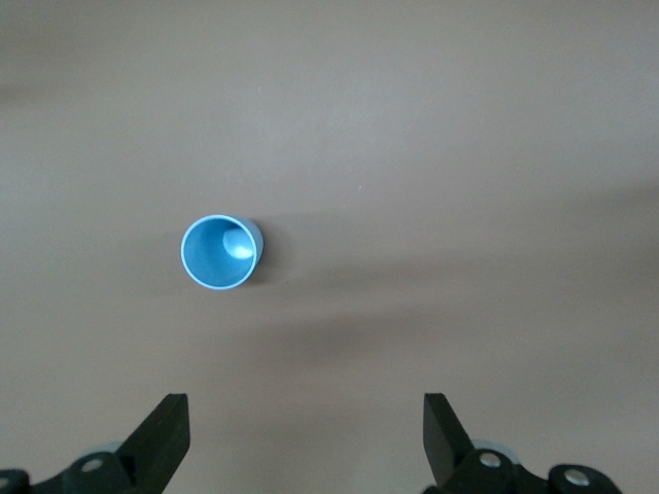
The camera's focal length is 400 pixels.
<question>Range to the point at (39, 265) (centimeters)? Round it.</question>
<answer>51cm</answer>
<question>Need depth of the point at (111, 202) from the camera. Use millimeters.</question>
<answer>497mm</answer>
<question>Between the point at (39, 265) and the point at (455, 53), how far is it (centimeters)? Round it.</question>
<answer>58cm</answer>
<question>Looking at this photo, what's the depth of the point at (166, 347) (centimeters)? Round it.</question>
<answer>53cm</answer>
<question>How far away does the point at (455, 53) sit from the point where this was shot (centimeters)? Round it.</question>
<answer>46cm</answer>
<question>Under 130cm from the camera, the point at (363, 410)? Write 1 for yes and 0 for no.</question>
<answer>1</answer>
